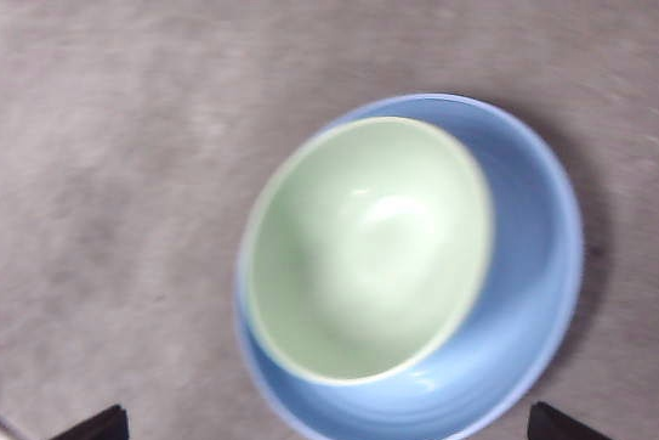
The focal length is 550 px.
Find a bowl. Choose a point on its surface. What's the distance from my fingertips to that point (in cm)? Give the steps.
Where the fingertips would meet: at (332, 421), depth ≈ 12.3 cm
Bowl: at (368, 240), depth ≈ 33.4 cm
Forward = object depth - fingertip depth = 33.4 - 12.3 = 21.1 cm
Right of the fingertips ≈ 2.4 cm
Down from the fingertips ≈ -6.0 cm
Total distance = √(forward² + right² + down²) = √(21.1² + 2.4² + (-6.0)²) = 22.1 cm
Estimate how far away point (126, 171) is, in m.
0.473
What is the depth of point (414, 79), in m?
0.345
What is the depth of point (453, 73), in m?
0.332
